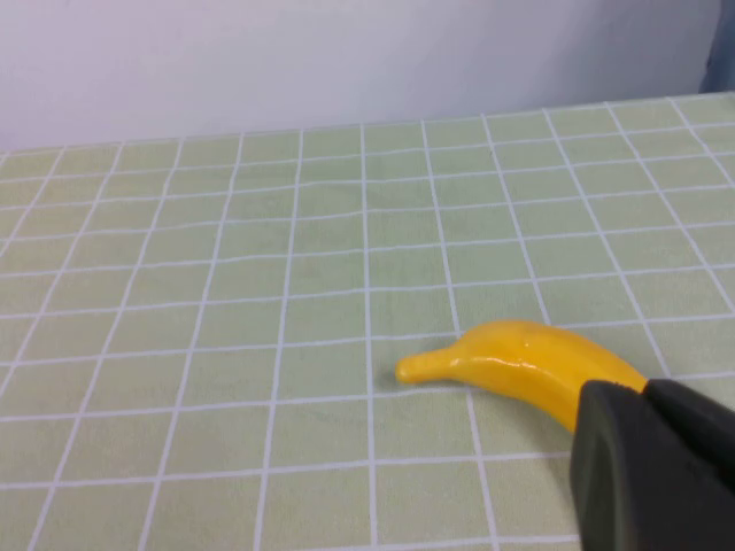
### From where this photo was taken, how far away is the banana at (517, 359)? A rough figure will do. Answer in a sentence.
Seen from the camera, the banana at (517, 359) lies at a depth of 12 in.

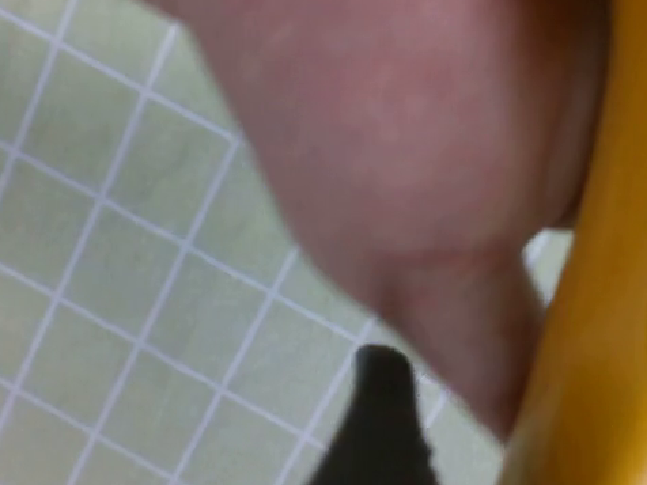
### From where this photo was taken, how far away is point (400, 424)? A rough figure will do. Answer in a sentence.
Seen from the camera, point (400, 424) lies at a depth of 3 in.

